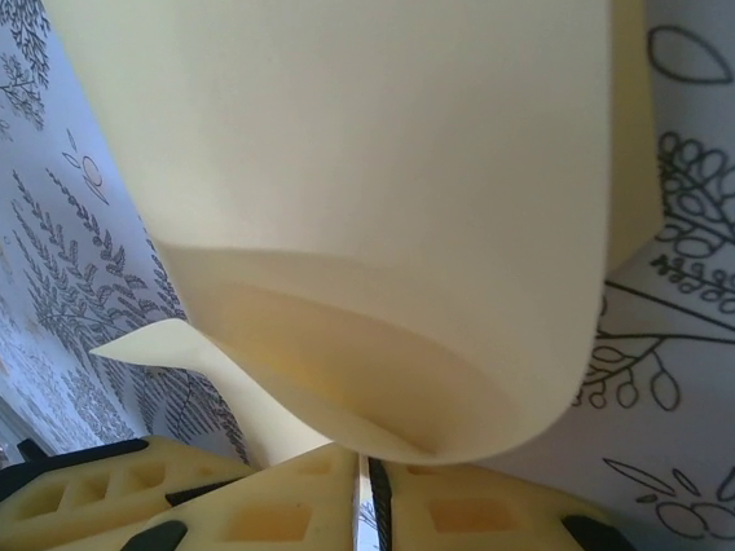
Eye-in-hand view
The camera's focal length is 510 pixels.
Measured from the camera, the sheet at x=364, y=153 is 6.2 cm away.
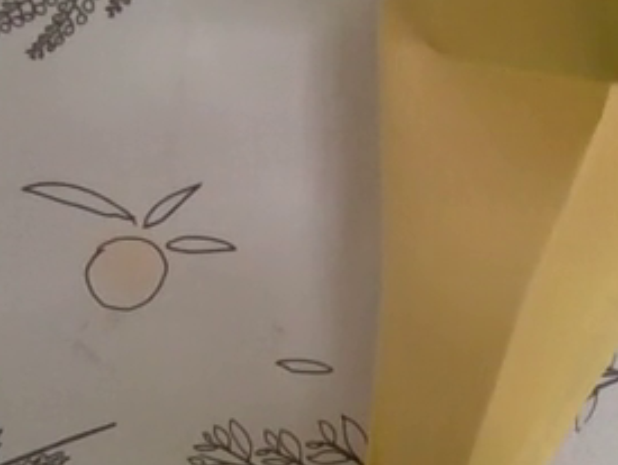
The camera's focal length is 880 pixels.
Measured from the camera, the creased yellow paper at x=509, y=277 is 8.3 cm away.
